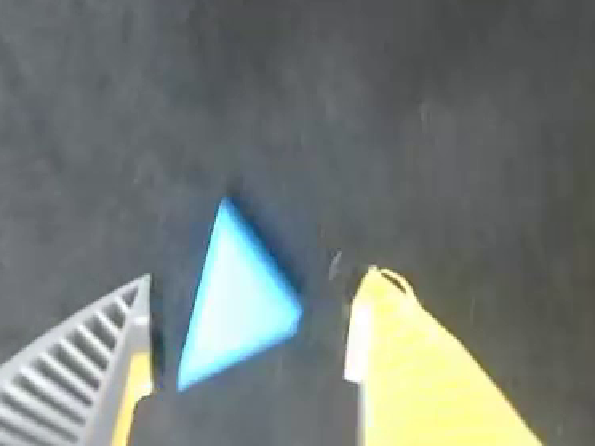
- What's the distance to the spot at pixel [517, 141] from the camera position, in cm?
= 15.7
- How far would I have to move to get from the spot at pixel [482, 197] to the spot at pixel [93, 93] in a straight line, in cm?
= 8.5
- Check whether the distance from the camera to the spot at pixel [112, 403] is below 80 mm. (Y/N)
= N
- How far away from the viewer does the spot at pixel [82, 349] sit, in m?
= 0.102
